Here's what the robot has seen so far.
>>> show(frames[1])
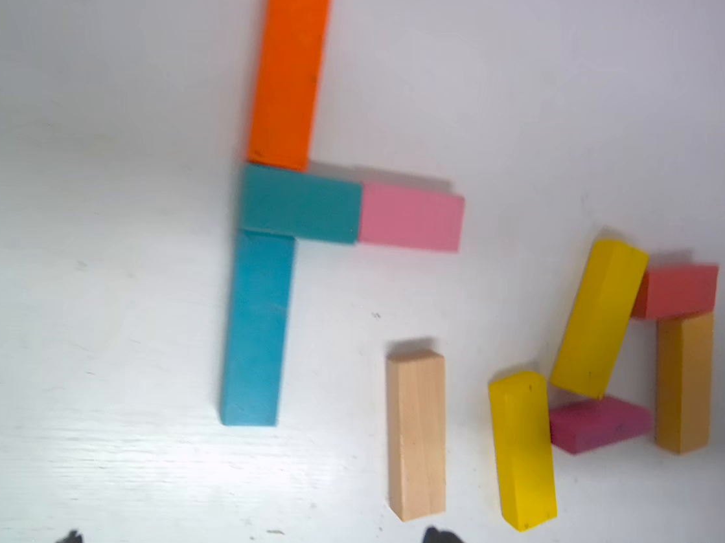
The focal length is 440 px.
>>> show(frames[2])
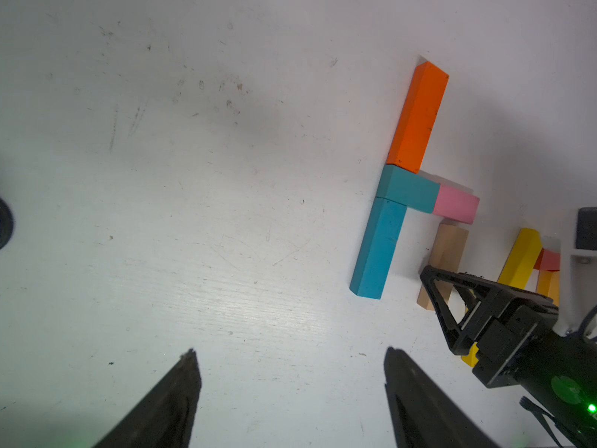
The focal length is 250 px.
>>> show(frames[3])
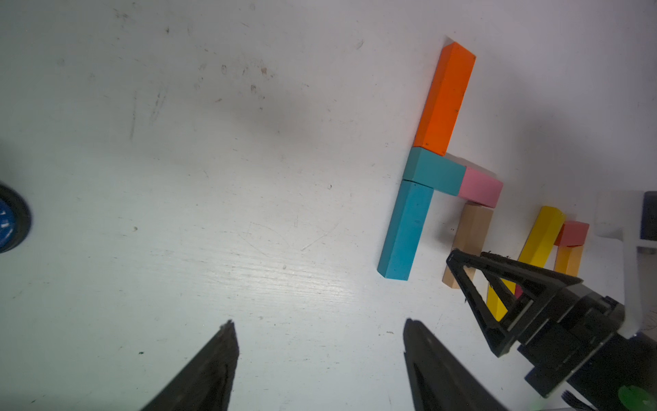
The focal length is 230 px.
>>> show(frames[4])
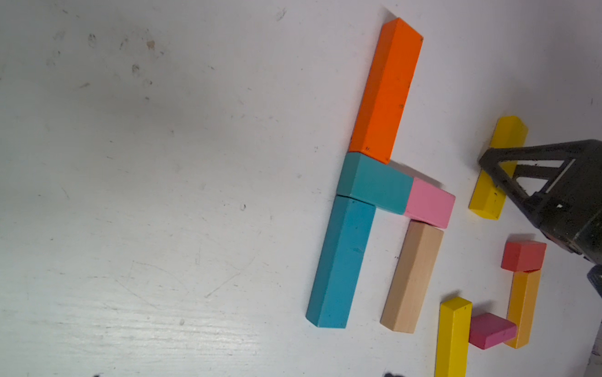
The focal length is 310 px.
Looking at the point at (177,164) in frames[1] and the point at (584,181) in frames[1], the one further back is the point at (584,181) in frames[1].
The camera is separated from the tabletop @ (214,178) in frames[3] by 17.0 centimeters.
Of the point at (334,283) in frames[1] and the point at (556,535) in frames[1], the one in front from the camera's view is the point at (334,283) in frames[1].
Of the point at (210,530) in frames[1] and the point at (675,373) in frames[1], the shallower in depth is the point at (210,530) in frames[1].
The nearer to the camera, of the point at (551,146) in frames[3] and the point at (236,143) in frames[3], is the point at (236,143) in frames[3].
